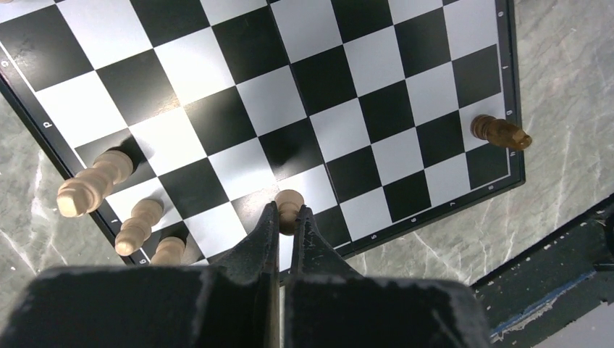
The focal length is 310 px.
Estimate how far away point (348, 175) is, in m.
0.20
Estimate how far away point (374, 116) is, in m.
0.19
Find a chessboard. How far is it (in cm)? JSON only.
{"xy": [316, 97], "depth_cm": 18.4}
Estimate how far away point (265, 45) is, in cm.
16.9
